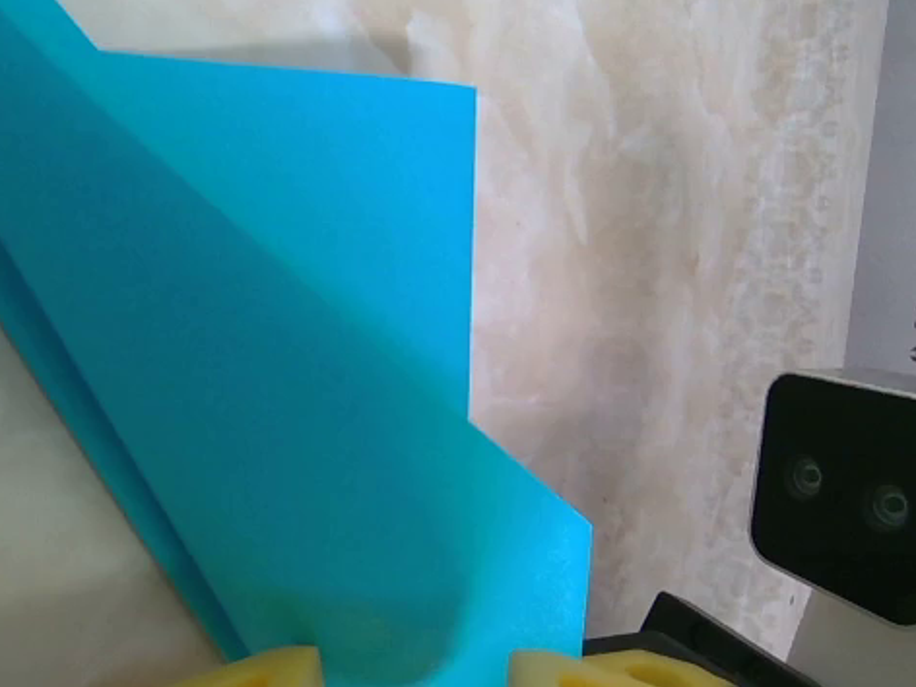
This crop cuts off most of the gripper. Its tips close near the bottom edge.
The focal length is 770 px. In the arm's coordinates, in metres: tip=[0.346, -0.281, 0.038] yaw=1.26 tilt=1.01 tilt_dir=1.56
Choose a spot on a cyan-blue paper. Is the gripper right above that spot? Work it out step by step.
Cyan-blue paper: pixel (218, 253)
Spot straight below the gripper: (369, 667)
Offset right in the picture ~ -0.017 m
Offset up in the picture ~ 0.052 m
Picture right, in the arm's axes = (cos(yaw), sin(yaw)) = (cos(1.26), sin(1.26)) = (0.306, 0.952)
Picture up, in the arm's axes = (-sin(yaw), cos(yaw)) = (-0.952, 0.306)
Move = offset right * picture right + offset up * picture up = -0.017 * (0.306, 0.952) + 0.052 * (-0.952, 0.306) = (-0.055, 0.000) m
New position = tip + move = (0.346, -0.281) + (-0.055, 0.000) = (0.291, -0.281) m
Length of the move = sqrt((-0.055)**2 + 0.000**2) = 0.055 m
Lined up (within 0.02 m)? 0.055 >= 0.02, so no
